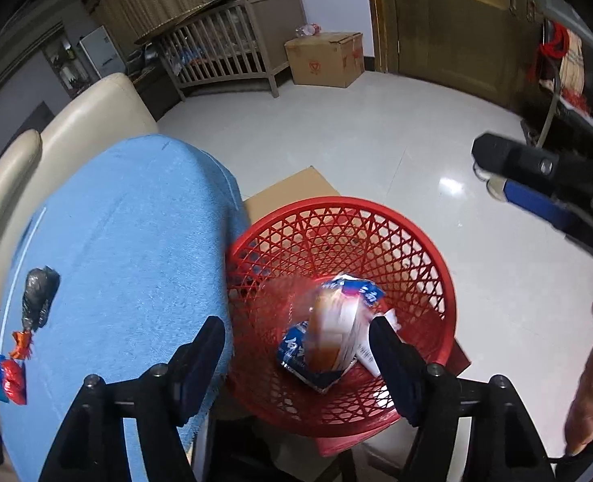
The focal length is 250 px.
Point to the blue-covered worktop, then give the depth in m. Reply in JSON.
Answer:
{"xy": [133, 241], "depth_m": 0.244}

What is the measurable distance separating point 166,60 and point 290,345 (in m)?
2.648

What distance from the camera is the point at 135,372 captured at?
0.161 meters

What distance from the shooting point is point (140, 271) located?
218 millimetres

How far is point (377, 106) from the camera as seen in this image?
135.7 centimetres

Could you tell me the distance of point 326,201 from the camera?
0.277m

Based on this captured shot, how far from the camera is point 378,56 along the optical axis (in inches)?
60.02

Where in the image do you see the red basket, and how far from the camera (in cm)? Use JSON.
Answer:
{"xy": [429, 261], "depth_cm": 23.9}

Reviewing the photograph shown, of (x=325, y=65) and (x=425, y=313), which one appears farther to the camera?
(x=325, y=65)

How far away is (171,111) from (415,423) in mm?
2792

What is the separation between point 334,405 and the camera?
0.215 metres

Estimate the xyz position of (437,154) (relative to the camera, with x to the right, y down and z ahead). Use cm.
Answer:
(70.0, -43.9, 105.0)

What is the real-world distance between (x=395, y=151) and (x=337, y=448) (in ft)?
3.971

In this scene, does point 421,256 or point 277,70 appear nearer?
point 421,256

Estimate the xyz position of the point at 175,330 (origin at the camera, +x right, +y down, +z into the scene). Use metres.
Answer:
(-0.099, 0.072, 0.177)

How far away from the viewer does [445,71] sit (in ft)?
4.349

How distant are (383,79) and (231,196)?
1873mm

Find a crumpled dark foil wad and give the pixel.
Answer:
(40, 294)

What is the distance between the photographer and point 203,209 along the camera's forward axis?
0.789ft

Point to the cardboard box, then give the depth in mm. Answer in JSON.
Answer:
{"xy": [326, 59], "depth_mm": 1401}

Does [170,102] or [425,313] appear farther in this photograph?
[170,102]

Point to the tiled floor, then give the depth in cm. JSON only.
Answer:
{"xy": [417, 139], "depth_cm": 113.4}
